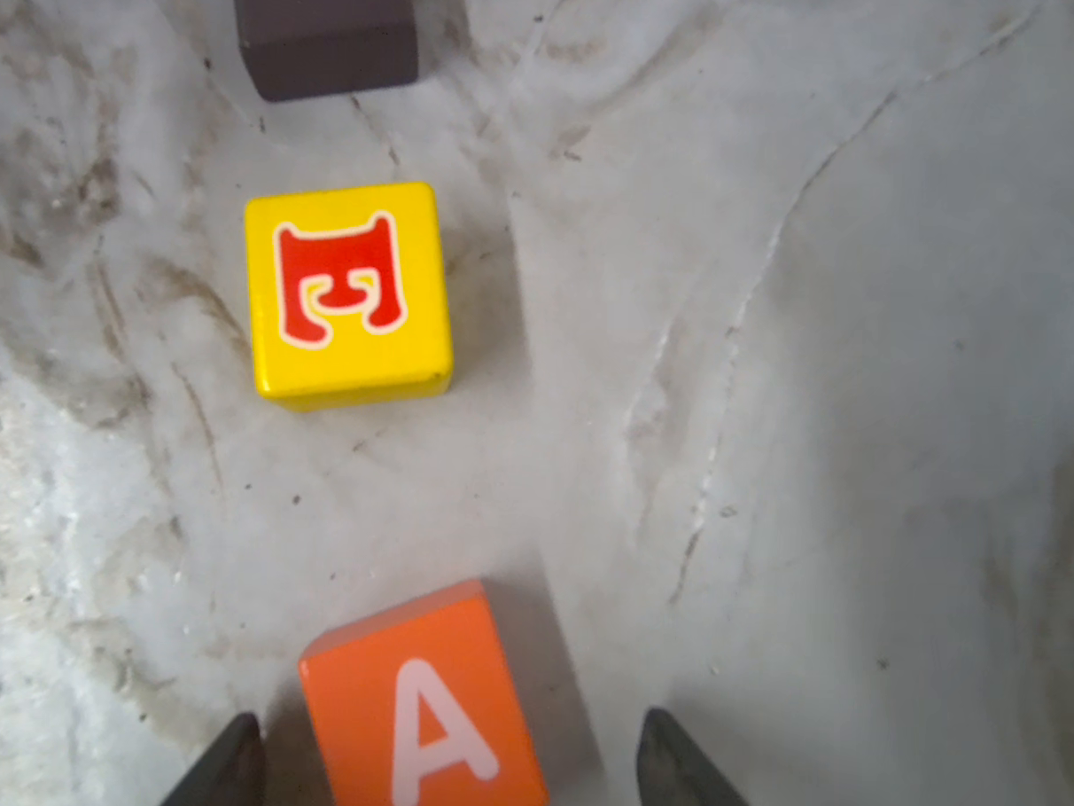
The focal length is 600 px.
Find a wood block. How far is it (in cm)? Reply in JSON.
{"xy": [344, 250], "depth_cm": 8.8}
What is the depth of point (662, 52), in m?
0.114
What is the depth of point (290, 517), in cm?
10.2
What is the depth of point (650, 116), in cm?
11.3
